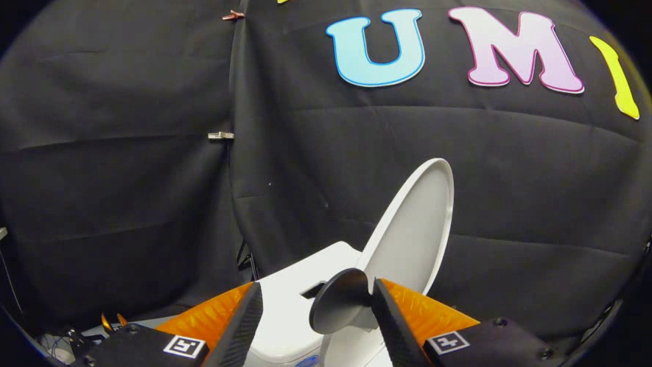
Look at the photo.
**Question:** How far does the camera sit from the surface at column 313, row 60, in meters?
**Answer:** From the lens, the surface at column 313, row 60 is about 0.681 m away.

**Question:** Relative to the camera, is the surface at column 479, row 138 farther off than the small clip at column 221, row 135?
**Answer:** No.

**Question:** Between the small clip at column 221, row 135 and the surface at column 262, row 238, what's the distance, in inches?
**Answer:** From the small clip at column 221, row 135 to the surface at column 262, row 238 it is 21.4 in.

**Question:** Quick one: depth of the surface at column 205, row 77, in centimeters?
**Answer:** Measured from the camera, the surface at column 205, row 77 is 71.2 cm away.

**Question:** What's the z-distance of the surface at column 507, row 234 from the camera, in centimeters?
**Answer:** The range from the camera to the surface at column 507, row 234 is 49.7 cm.

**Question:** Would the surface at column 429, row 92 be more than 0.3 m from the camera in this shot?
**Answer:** Yes.

